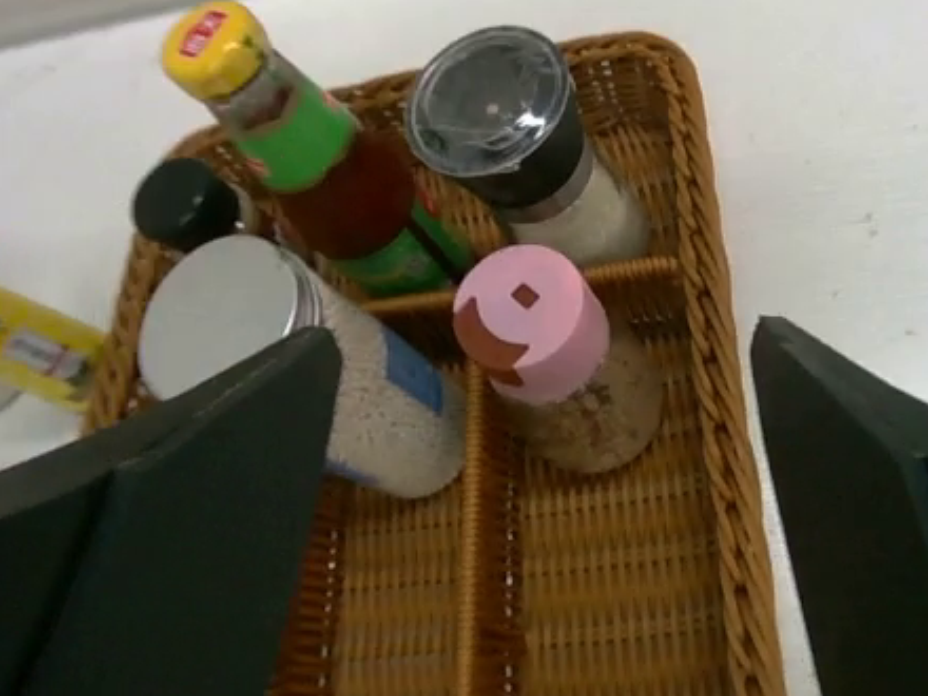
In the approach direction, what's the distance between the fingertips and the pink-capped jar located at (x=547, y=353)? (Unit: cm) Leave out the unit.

6.2

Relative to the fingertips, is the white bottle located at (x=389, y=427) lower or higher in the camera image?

lower

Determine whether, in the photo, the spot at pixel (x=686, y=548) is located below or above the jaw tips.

below

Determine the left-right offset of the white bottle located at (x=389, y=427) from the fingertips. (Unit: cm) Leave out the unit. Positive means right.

-6.3

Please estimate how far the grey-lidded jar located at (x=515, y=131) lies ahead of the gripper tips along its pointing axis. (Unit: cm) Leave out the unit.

12.7

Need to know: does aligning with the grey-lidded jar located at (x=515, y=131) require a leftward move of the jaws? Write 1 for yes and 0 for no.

1

